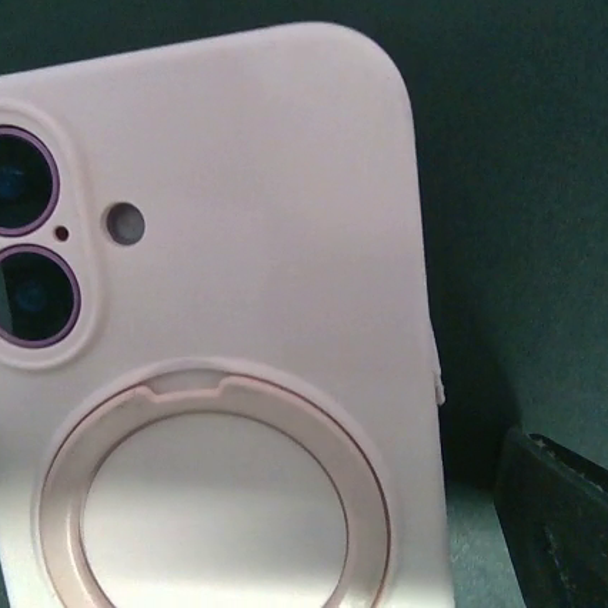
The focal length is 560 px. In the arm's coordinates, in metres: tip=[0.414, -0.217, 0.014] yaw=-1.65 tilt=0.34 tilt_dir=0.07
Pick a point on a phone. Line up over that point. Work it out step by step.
Phone: pixel (176, 230)
Going straight down, the gripper lands at: (240, 463)
Gap right in the image ~ -0.009 m
Gap up in the image ~ 0.039 m
Image right, in the arm's axes = (cos(yaw), sin(yaw)) = (cos(-1.65), sin(-1.65)) = (-0.079, -0.997)
Image up, in the arm's axes = (-sin(yaw), cos(yaw)) = (0.997, -0.079)
Move = gap right * image right + gap up * image up = -0.009 * (-0.079, -0.997) + 0.039 * (0.997, -0.079) = (0.040, 0.006) m
Target = tip + move = (0.414, -0.217) + (0.040, 0.006) = (0.454, -0.211) m
Length of the move = sqrt(0.040**2 + 0.006**2) = 0.040 m
Lined up before the move (within 0.02 m)? 0.040 >= 0.02, so no
